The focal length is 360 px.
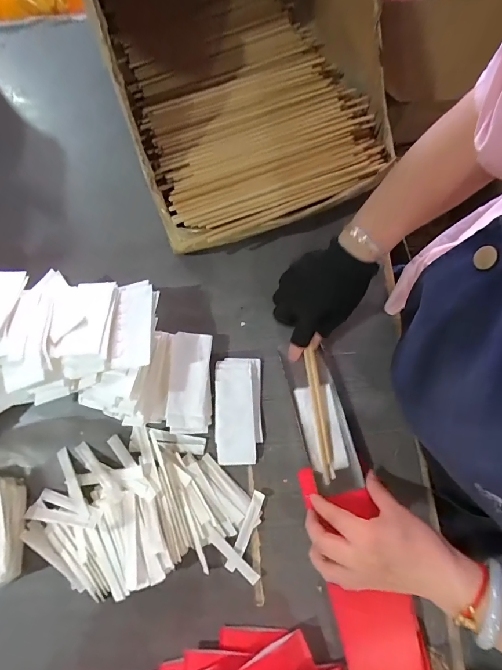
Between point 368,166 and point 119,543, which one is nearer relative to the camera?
point 119,543

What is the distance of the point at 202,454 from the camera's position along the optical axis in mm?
437

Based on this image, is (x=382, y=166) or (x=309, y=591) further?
(x=382, y=166)

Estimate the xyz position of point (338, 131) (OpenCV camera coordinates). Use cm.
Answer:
(10.9, -25.3, 45.3)

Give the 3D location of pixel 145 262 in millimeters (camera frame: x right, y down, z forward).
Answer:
(-139, -95, 481)

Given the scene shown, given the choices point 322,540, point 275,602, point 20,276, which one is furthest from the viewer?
point 20,276

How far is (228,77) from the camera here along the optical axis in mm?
481

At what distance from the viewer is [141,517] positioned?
0.396 m

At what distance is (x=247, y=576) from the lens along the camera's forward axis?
1.310ft

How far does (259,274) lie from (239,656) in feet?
1.400

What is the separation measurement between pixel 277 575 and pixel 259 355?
250 mm

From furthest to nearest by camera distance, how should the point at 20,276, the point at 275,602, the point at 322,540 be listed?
the point at 20,276 > the point at 275,602 > the point at 322,540

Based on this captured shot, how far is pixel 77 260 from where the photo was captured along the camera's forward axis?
1.597 ft

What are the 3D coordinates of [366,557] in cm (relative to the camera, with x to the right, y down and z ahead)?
(10.5, 20.2, 33.1)

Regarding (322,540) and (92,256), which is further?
(92,256)

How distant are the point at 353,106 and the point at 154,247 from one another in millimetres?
315

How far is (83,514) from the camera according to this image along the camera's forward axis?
405mm

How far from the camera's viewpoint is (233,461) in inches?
16.87

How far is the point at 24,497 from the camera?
421 mm

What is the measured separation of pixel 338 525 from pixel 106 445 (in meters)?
0.281

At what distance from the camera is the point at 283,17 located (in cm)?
53.0

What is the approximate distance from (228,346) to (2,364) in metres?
0.247

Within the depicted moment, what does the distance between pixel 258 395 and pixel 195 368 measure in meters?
0.083
